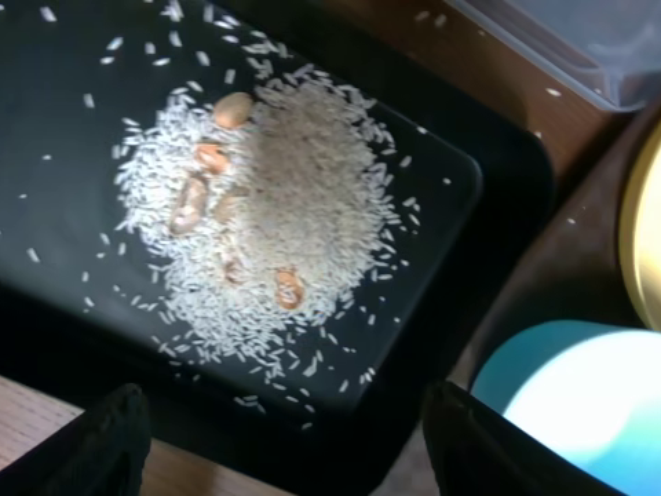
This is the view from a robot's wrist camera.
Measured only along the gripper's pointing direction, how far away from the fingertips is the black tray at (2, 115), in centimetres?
13.1
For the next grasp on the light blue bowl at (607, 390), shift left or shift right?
right
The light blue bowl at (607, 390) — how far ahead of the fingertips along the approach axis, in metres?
0.120
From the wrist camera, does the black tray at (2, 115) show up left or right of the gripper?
left
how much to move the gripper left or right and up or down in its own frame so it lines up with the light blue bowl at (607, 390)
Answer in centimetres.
right by 18.5, down by 11.1
